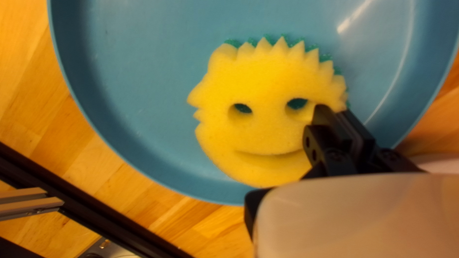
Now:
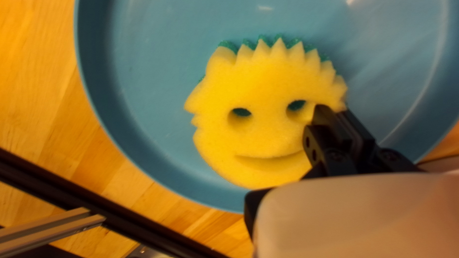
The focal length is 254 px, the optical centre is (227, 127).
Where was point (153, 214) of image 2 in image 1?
[118, 203]
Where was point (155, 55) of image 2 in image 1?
[134, 19]
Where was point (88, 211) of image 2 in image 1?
[45, 192]
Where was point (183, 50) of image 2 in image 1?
[163, 17]
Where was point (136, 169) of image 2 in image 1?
[103, 149]
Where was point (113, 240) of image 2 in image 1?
[71, 233]
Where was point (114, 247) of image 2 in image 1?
[71, 241]
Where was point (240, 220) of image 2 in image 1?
[211, 215]
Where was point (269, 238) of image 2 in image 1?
on the gripper
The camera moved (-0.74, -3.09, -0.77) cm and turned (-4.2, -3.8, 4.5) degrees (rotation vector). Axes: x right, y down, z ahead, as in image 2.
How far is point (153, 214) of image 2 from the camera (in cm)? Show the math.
In image 1: (118, 203)
Lens distortion: small
Without the rotation = (118, 203) rotated by (4.2, 3.8, -4.5) degrees = (145, 189)
Shift in y = 189 - 214 = -25 px
Pixels from centre = 189 - 127 = 62 px
Depth = (focal length × move down - pixels from centre × move ahead) / shift = (254 × (-3.09) - 62 × (-0.77)) / (-25) = (-784.86 - (-47.74)) / (-25) = -737.12 / (-25) = 29.5 cm
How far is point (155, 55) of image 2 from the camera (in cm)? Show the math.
In image 1: (134, 19)
Lens distortion: small
Without the rotation = (134, 19) rotated by (4.2, 3.8, -4.5) degrees = (141, 6)
Shift in y = 6 - 55 = -49 px
Pixels from centre = 6 - 127 = -121 px
Depth = (focal length × move down - pixels from centre × move ahead) / shift = (254 × (-3.09) - (-121) × (-0.77)) / (-49) = (-784.86 - 93.17) / (-49) = -878.03 / (-49) = 17.9 cm
